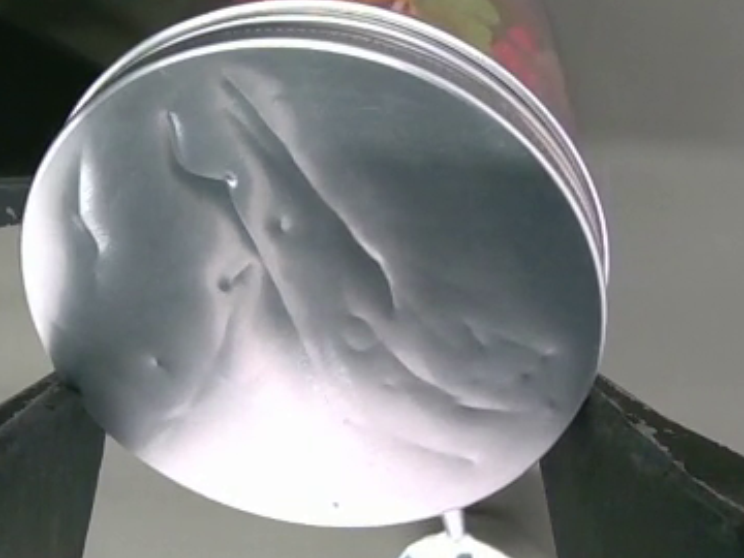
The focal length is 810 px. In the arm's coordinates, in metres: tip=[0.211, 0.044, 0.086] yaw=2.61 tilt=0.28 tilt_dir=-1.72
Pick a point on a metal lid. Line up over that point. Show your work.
Metal lid: at (315, 242)
Spot straight below the gripper: (320, 370)
Offset right in the picture ≈ 0.002 m
Offset up in the picture ≈ 0.044 m
Picture right, in the arm's axes = (cos(yaw), sin(yaw)) = (cos(2.61), sin(2.61)) = (-0.862, 0.507)
Picture up, in the arm's axes = (-sin(yaw), cos(yaw)) = (-0.507, -0.862)
Move = offset right × picture right + offset up × picture up = 0.002 × (-0.862, 0.507) + 0.044 × (-0.507, -0.862) = (-0.024, -0.037) m
Target = tip + move = (0.211, 0.044) + (-0.024, -0.037) = (0.187, 0.007) m
Length of the move = √((-0.024)² + (-0.037)²) = 0.044 m
Lined up before the move (within 0.02 m)? 0.044 ≥ 0.02, so no
